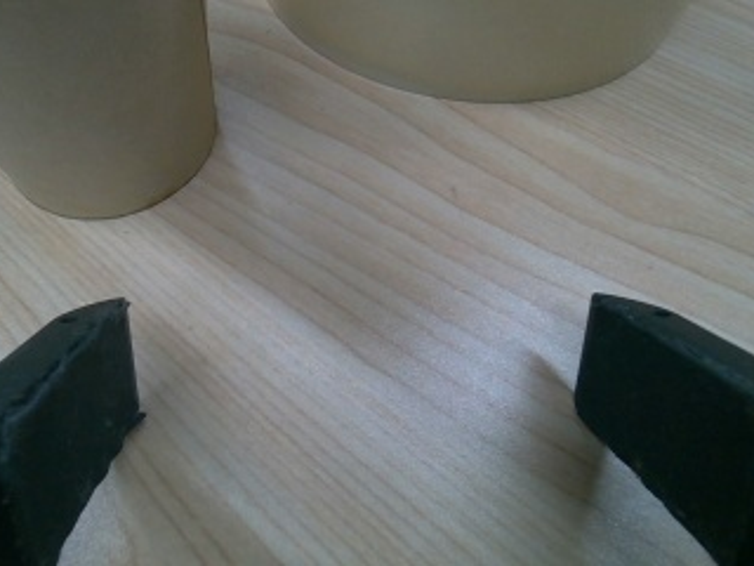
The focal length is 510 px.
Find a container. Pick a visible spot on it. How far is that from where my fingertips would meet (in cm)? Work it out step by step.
Where the fingertips would meet: pixel (353, 312), depth ≈ 11.2 cm
Container: pixel (472, 41), depth ≈ 12.2 cm
Ahead = object depth − fingertip depth = 12.2 − 11.2 = 1.0 cm
Right of the fingertips ≈ 2.9 cm
Down from the fingertips ≈ -6.4 cm
Total distance = √(ahead² + right² + down²) = √(1.0² + 2.9² + (-6.4)²) = 7.1 cm
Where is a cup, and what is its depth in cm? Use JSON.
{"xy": [78, 100], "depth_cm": 8.9}
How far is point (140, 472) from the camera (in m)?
0.093
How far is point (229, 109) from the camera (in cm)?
13.6
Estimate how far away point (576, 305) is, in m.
0.109
